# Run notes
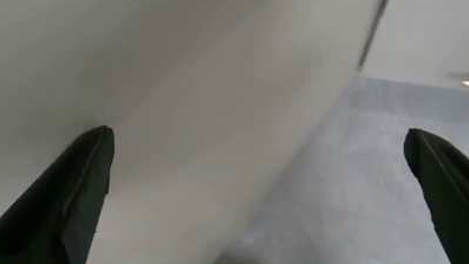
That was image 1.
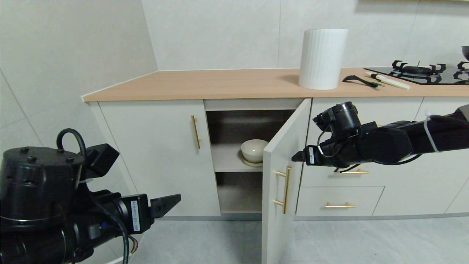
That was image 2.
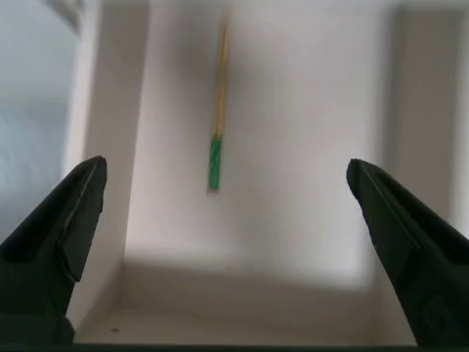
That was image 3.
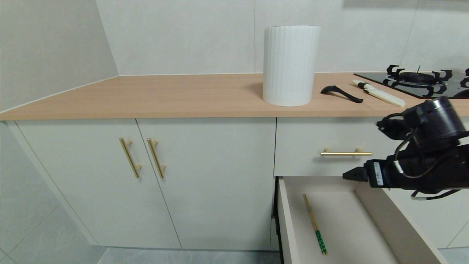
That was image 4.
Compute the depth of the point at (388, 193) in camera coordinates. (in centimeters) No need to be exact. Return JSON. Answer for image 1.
{"result_cm": 70}
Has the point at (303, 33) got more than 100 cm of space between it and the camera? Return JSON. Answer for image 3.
{"result": false}
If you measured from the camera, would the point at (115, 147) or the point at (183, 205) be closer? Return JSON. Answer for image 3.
{"result": "point at (115, 147)"}
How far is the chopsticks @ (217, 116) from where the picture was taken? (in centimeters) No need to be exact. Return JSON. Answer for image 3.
{"result_cm": 41}
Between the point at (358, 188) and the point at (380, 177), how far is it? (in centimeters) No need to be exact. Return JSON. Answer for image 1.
{"result_cm": 5}
